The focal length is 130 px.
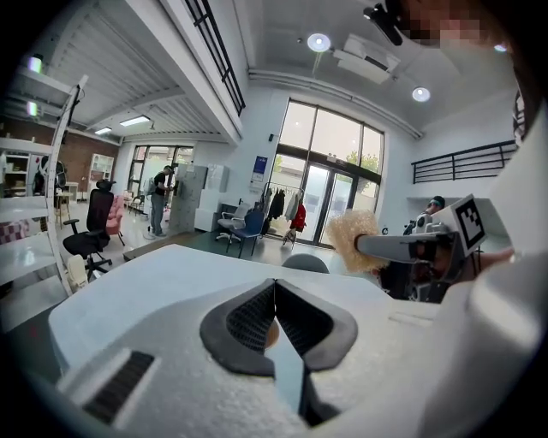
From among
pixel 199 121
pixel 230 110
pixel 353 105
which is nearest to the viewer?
pixel 230 110

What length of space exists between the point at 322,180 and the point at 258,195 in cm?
192.5

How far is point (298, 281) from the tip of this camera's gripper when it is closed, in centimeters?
51.1

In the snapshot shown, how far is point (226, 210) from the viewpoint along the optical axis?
3.123 m

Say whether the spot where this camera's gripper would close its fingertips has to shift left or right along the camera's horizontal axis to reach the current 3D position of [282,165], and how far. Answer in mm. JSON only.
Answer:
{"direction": "right", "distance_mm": 215}

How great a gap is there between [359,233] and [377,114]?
5.512 metres

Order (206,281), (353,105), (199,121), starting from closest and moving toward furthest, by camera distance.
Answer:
(206,281) < (199,121) < (353,105)

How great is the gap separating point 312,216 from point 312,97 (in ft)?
12.570

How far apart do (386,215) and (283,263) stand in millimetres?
4443

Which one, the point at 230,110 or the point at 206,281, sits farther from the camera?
the point at 230,110

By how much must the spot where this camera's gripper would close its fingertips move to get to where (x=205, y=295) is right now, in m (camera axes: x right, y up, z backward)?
(-0.217, -0.193, -0.221)

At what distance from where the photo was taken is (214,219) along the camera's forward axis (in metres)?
2.965

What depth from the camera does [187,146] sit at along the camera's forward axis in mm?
3420

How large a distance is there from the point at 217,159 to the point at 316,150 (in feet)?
9.480

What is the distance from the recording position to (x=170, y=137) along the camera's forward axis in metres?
2.997

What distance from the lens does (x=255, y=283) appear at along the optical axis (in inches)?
18.44

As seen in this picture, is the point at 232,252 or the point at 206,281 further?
the point at 232,252

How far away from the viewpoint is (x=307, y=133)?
3.490m

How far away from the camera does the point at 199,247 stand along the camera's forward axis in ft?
6.903

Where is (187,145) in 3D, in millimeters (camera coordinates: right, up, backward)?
(-2699, 2203, -3301)

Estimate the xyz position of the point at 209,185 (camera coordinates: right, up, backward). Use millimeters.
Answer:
(-1611, 747, -2964)

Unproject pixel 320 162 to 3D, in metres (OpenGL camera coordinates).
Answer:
(1.361, 1.542, -3.524)

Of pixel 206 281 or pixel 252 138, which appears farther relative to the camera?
pixel 252 138

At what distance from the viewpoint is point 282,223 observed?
3.649 meters

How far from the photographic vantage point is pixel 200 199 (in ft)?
9.439

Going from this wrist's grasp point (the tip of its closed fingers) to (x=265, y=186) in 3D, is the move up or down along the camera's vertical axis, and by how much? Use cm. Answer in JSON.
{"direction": "up", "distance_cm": 79.2}

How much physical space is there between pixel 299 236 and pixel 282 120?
3.429m
